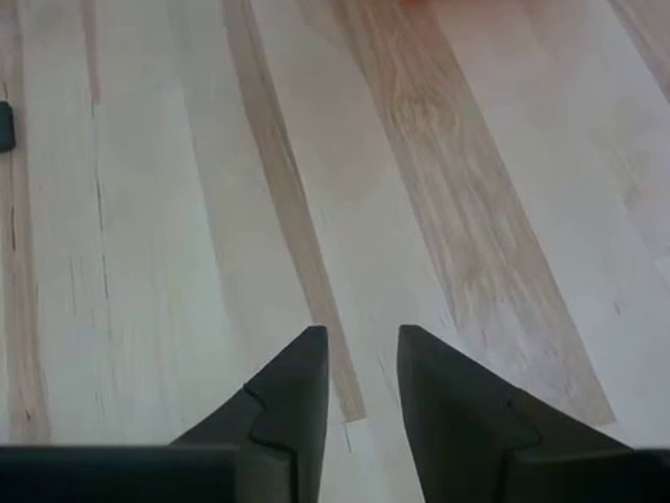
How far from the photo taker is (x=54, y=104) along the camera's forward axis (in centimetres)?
23.8

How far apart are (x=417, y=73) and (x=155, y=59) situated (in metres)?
0.129

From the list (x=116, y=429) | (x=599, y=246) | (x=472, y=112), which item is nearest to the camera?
(x=116, y=429)

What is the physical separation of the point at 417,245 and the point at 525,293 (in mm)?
48

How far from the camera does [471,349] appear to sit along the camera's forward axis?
199mm

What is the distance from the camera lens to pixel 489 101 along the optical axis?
0.788ft

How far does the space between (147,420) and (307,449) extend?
5.58 inches

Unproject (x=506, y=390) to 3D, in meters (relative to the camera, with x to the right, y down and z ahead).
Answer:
(0.026, 0.021, 0.075)

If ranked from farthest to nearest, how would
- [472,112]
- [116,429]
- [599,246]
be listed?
[472,112]
[599,246]
[116,429]

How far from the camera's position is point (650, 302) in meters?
0.206

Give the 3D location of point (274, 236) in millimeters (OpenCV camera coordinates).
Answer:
(-26, -7, 215)

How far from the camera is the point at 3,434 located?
18.5 cm

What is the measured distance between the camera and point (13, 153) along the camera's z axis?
228mm

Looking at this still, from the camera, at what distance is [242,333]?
20.0cm

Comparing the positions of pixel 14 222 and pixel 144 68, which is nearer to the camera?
pixel 14 222

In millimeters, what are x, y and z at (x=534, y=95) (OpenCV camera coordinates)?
(94, -74, 242)

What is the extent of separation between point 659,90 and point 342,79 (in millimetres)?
151

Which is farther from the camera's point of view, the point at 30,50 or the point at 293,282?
the point at 30,50

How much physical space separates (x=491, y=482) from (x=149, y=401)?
159 millimetres

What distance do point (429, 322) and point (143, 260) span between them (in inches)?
4.80

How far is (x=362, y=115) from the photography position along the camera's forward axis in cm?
23.7

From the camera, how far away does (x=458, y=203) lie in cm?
22.1

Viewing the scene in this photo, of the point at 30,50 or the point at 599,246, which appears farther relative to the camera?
the point at 30,50
